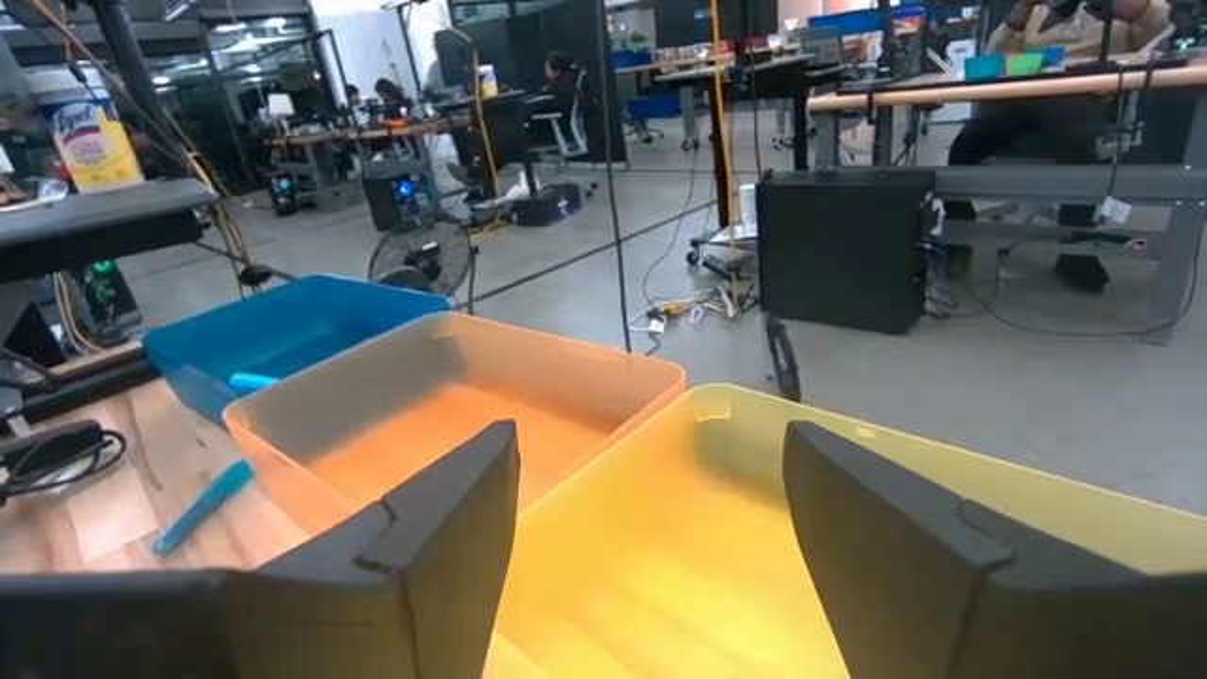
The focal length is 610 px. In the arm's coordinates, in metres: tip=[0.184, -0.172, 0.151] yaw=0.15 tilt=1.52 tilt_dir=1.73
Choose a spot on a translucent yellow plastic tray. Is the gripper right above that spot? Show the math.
Translucent yellow plastic tray: pixel (661, 587)
Where the gripper would land: below the picture
Offset right in the picture ≈ -0.001 m
Offset up in the picture ≈ 0.134 m
Picture right, in the arm's axes = (cos(yaw), sin(yaw)) = (cos(0.15), sin(0.15)) = (0.989, 0.149)
Picture up, in the arm's axes = (-sin(yaw), cos(yaw)) = (-0.149, 0.989)
Move = offset right · picture right + offset up · picture up = -0.001 · (0.989, 0.149) + 0.134 · (-0.149, 0.989) = (-0.021, 0.132) m
New position = tip + move = (0.184, -0.172) + (-0.021, 0.132) = (0.163, -0.040) m
Distance to move = √((-0.021)² + 0.132²) = 0.134 m
Lined up (within 0.02 m)? 0.134 ≥ 0.02, so no
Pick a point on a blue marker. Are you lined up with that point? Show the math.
Blue marker: pixel (236, 474)
Where the gripper would land: below the picture
Offset right in the picture ≈ -0.294 m
Offset up in the picture ≈ 0.271 m
Picture right, in the arm's axes = (cos(yaw), sin(yaw)) = (cos(0.15), sin(0.15)) = (0.989, 0.149)
Picture up, in the arm's axes = (-sin(yaw), cos(yaw)) = (-0.149, 0.989)
Move = offset right · picture right + offset up · picture up = -0.294 · (0.989, 0.149) + 0.271 · (-0.149, 0.989) = (-0.331, 0.224) m
New position = tip + move = (0.184, -0.172) + (-0.331, 0.224) = (-0.147, 0.052) m
Distance to move = √((-0.331)² + 0.224²) = 0.400 m
Lined up (within 0.02 m)? 0.400 ≥ 0.02, so no
